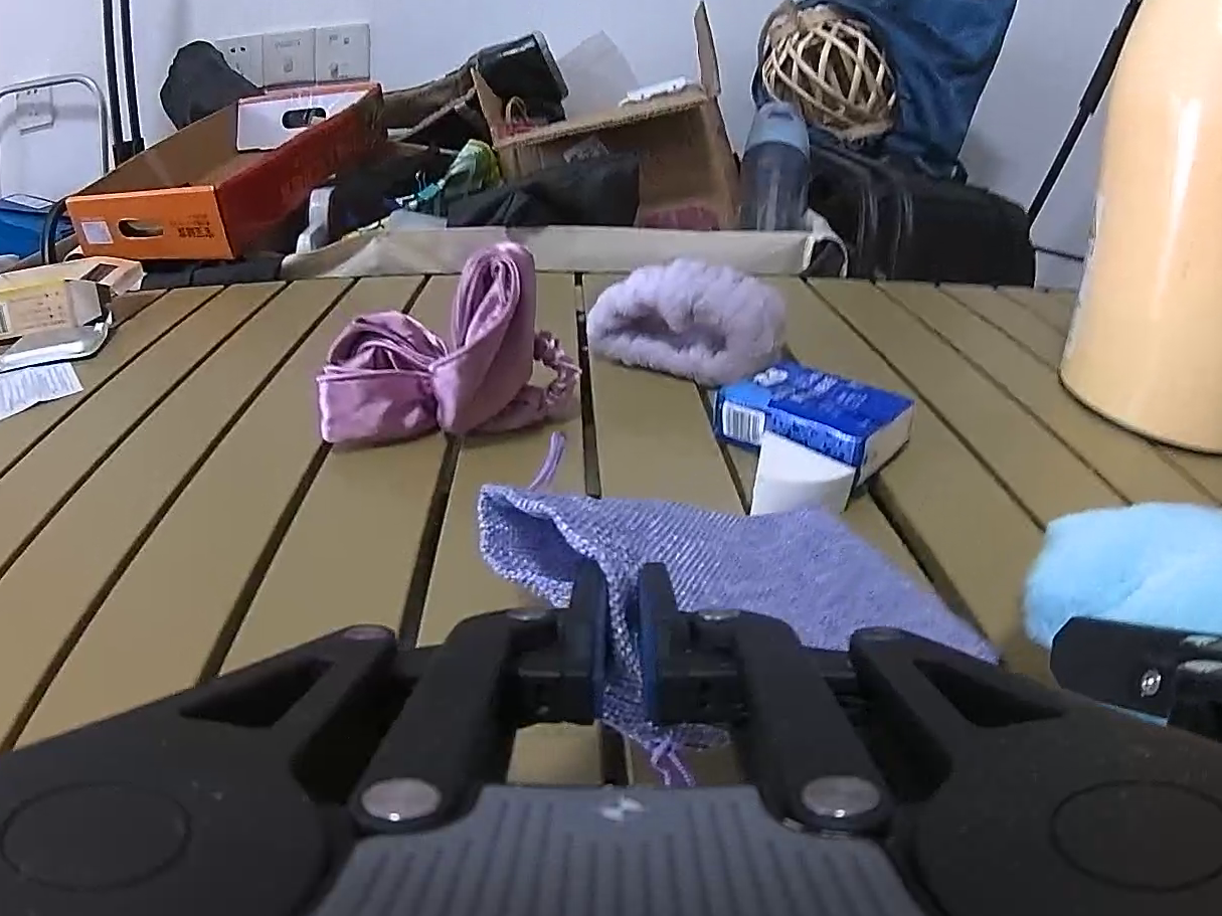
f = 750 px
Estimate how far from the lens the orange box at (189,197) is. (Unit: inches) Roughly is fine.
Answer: 22 in
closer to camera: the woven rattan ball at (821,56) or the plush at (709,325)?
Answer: the plush
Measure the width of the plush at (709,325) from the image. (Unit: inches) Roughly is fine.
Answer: 2 in
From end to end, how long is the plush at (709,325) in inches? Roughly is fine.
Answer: 4 in
